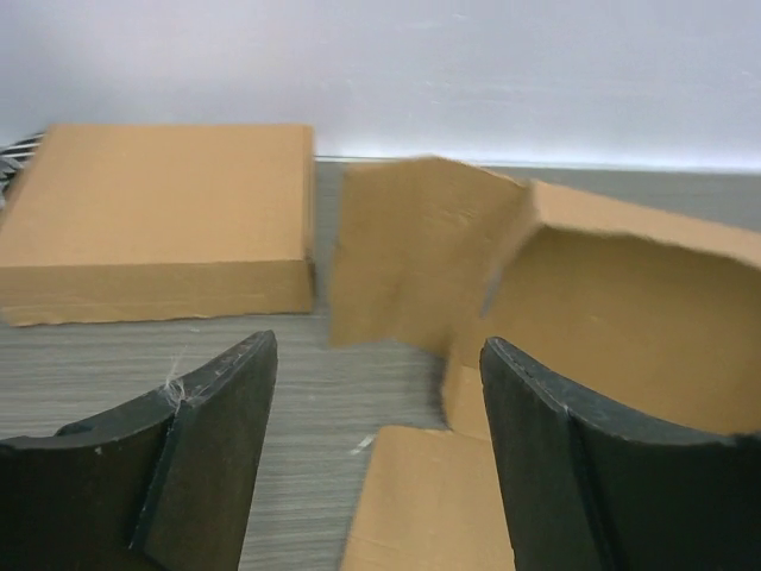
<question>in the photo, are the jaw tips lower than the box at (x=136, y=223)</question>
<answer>yes</answer>
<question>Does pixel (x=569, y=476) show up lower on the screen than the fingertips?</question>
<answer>yes</answer>
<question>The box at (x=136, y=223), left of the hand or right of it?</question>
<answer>left</answer>
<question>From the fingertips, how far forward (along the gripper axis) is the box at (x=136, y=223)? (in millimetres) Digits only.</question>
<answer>208</answer>
